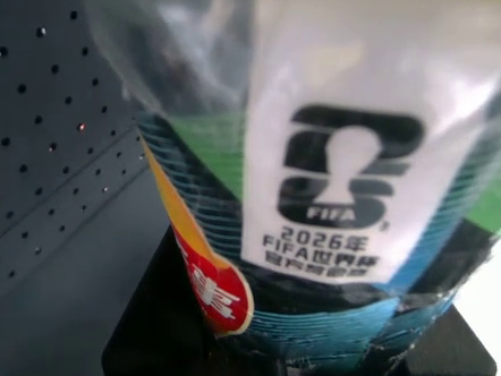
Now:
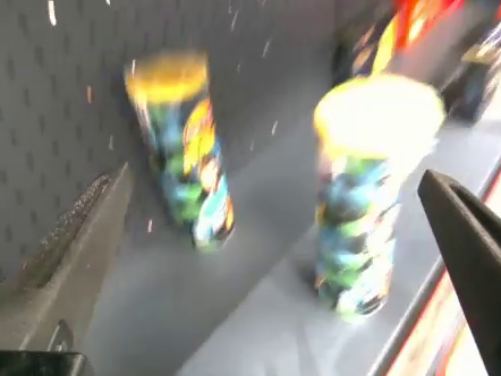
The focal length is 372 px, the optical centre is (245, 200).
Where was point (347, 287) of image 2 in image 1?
[378, 300]
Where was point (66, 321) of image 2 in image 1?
on the gripper
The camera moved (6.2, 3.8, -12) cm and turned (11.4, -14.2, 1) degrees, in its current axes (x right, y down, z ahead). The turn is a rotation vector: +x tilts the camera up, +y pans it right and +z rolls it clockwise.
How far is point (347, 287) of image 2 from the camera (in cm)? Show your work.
In image 1: (378, 300)
Lens distortion: small
With the camera's turn undone = (378, 300) rotated by (-11.4, 14.2, -1) degrees = (516, 403)
Shift in x = 516 − 347 = 169 px
Pixels from centre = 516 − 245 = 271 px
Depth = (focal length × move right − pixels from centre × move ahead) ÷ shift = (372 × 6.2 − 271 × (-12)) ÷ 169 = (2306.4 − (-3252)) ÷ 169 = 5558.4 ÷ 169 = 32.9 cm
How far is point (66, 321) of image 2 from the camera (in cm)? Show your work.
In image 1: it moves with the camera, so can't triangulate
Depth by eye ≈ 8.3 cm
